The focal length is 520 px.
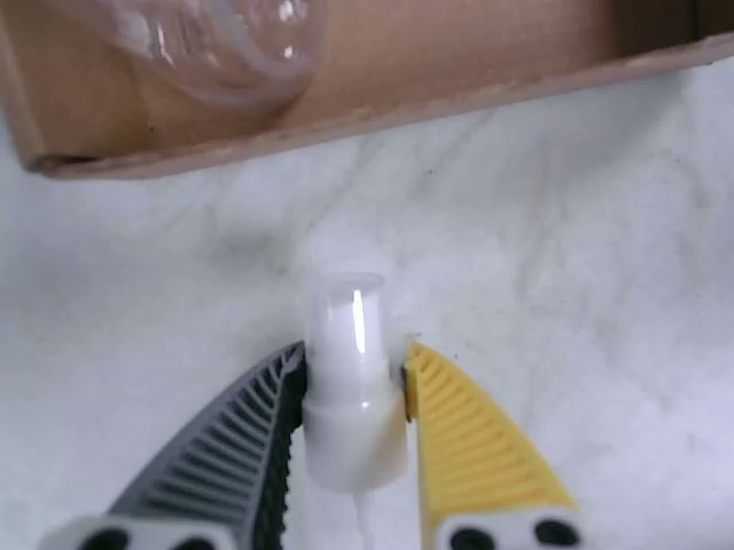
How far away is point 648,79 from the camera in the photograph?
0.492 ft

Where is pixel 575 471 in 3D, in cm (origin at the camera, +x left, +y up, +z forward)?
(-6.4, -6.1, 16.2)

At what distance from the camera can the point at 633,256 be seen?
0.156m

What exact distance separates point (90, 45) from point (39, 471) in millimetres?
117

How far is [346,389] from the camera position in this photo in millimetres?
121

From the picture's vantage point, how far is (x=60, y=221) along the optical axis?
5.58 inches

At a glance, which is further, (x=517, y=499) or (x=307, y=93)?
(x=307, y=93)

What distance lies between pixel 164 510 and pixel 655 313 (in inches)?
5.70

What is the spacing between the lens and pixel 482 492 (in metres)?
0.085

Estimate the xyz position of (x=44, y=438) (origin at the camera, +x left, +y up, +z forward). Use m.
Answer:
(0.092, -0.046, 0.147)

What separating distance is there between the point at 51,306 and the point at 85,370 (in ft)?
0.066

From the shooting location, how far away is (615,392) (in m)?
0.160

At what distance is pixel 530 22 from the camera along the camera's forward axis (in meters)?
0.143

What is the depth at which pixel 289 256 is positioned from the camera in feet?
0.485

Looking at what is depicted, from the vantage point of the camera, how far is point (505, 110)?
0.149 metres

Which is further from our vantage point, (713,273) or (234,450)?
(713,273)

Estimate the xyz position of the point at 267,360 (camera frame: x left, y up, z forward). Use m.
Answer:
(0.024, -0.020, 0.125)

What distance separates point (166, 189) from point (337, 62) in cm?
5.8

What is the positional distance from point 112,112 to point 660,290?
15.7 centimetres

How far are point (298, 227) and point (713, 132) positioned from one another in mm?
126
